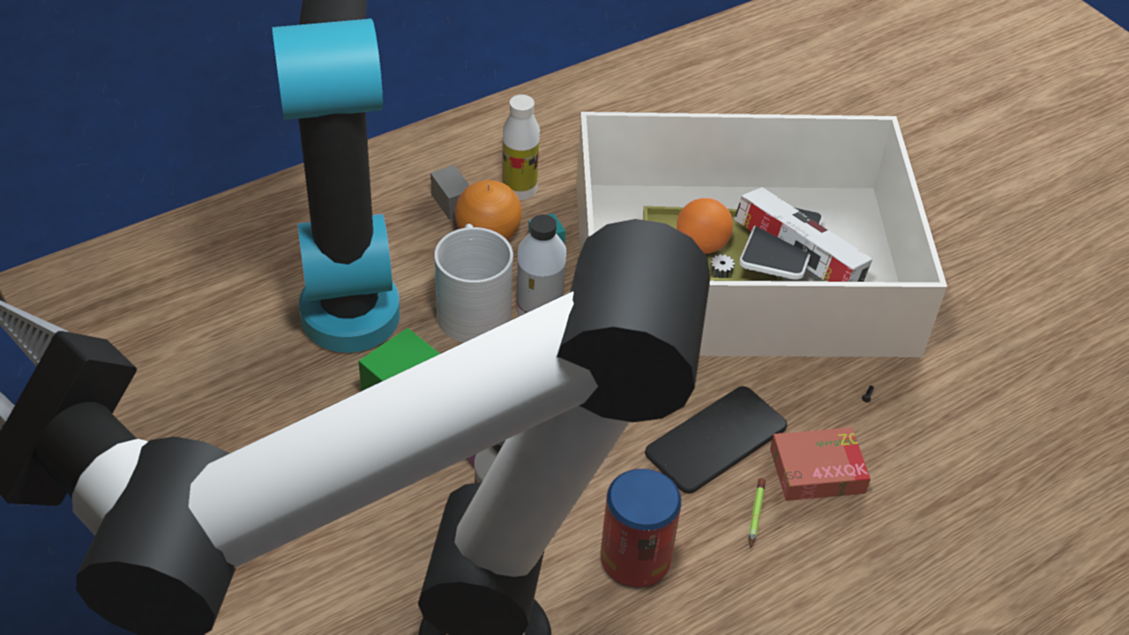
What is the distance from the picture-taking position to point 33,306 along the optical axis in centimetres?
167.7

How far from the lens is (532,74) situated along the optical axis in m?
3.122

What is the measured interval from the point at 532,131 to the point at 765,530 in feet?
1.916

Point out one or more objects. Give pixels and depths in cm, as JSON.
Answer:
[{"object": "box", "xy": [804, 236], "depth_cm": 172.3}, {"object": "bottle", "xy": [540, 265], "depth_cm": 162.0}]

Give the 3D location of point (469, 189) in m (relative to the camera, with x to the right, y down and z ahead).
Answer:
(-0.117, -0.158, 1.746)

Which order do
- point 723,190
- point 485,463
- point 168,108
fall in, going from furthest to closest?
point 168,108, point 723,190, point 485,463

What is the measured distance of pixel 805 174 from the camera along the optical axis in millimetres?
1859

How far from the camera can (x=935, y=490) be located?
1552 mm

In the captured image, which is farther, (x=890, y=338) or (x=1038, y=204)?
(x=1038, y=204)

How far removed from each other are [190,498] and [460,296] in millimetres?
665

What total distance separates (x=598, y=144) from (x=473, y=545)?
29.23 inches

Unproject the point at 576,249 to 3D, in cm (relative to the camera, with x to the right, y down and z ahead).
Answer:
(1.5, -8.6, 178.3)

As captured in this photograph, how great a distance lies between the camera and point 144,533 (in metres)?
0.955

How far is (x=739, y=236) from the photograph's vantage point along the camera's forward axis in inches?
70.98

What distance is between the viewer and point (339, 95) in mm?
1362

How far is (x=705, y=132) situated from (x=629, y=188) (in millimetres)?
128

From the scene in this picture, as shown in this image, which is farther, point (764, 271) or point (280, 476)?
point (764, 271)

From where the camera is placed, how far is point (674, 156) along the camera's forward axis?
6.002 ft
